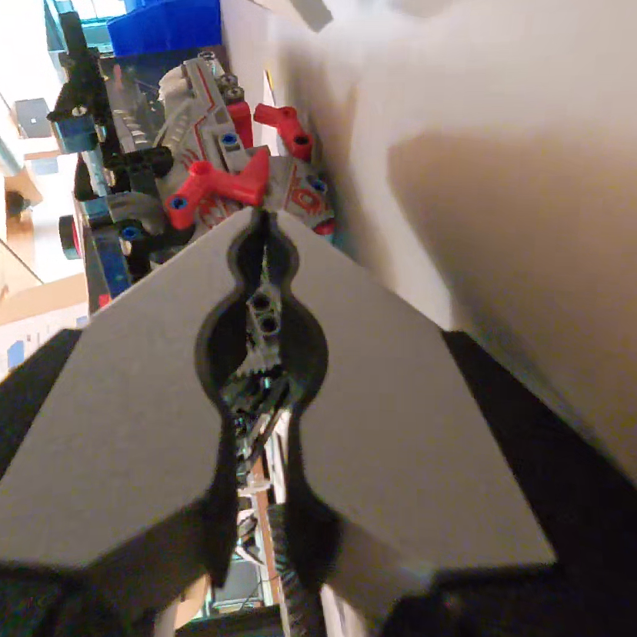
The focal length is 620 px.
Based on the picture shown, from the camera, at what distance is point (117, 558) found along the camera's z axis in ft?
0.21

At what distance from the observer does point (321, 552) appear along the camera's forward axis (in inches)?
2.95

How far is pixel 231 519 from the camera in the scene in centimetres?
7.8

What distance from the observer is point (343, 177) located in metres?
0.19

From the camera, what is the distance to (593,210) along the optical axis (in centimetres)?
7.6

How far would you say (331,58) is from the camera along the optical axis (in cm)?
18.3

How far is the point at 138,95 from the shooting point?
0.52 metres

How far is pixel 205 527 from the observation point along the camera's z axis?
0.07 metres
